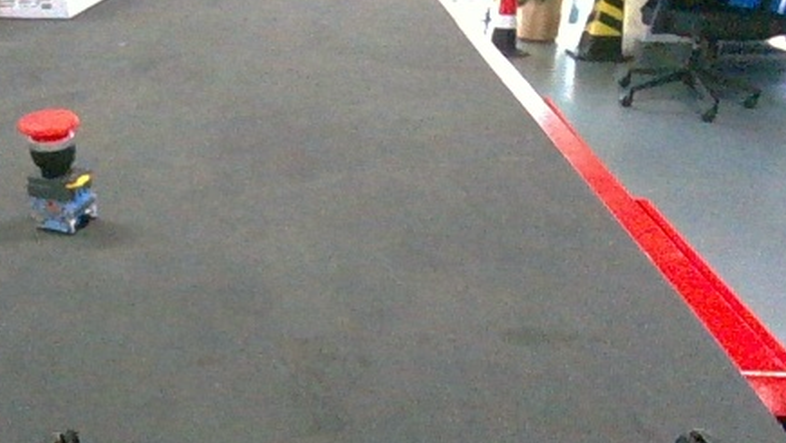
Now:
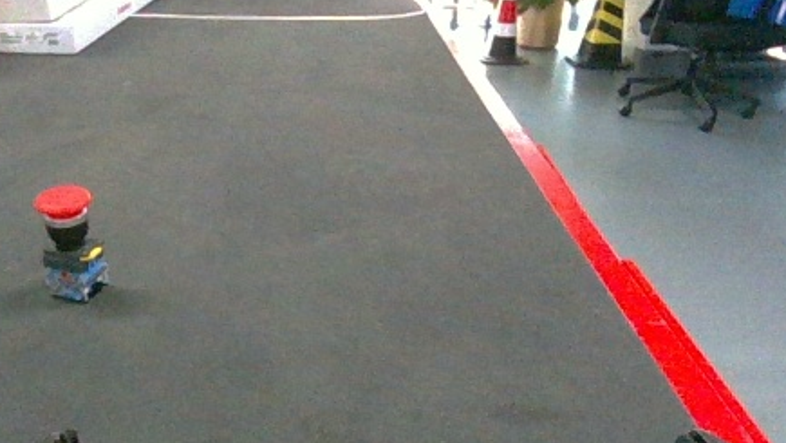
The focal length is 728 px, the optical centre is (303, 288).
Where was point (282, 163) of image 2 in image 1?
[280, 113]
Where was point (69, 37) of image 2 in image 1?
[63, 2]
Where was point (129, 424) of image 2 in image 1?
[115, 345]
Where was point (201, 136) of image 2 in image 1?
[196, 89]
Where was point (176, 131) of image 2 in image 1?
[170, 85]
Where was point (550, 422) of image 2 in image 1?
[565, 345]
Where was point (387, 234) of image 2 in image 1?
[389, 175]
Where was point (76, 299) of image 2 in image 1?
[63, 230]
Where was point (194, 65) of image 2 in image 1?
[190, 28]
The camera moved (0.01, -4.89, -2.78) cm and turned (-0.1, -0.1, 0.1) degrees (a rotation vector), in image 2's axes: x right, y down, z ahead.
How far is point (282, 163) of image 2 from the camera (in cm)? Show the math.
Same point in image 1: (280, 113)
Lens distortion: small
Without the rotation = (280, 113) rotated by (0.1, 0.1, -0.1) degrees = (281, 112)
Shift in y = 112 - 163 = -51 px
Pixels from centre = 112 - 288 = -176 px
Depth = (focal length · move down - pixels from centre · move ahead) / shift = (728 · (-4.89) - (-176) · (-2.78)) / (-51) = (-3559.92 - 489.28) / (-51) = -4049.2 / (-51) = 79.4 cm
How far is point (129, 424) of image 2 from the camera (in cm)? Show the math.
Same point in image 1: (115, 345)
Lens distortion: small
Without the rotation = (115, 345) rotated by (0.1, 0.1, -0.1) degrees = (116, 344)
Shift in y = 344 - 424 = -80 px
Pixels from centre = 344 - 288 = 56 px
Depth = (focal length · move down - pixels from centre · move ahead) / shift = (728 · (-4.89) - 56 · (-2.78)) / (-80) = (-3559.92 - (-155.68)) / (-80) = -3404.24 / (-80) = 42.6 cm
